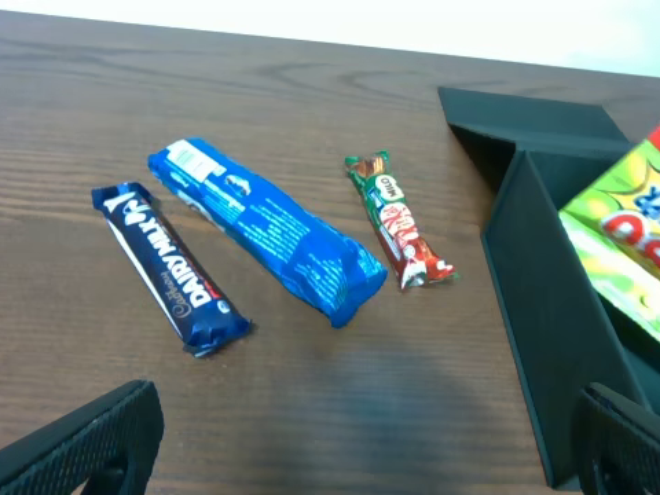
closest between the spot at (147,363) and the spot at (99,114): the spot at (147,363)
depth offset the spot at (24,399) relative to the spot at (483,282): -7.3cm
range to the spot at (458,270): 30.8cm
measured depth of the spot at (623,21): 54.5cm
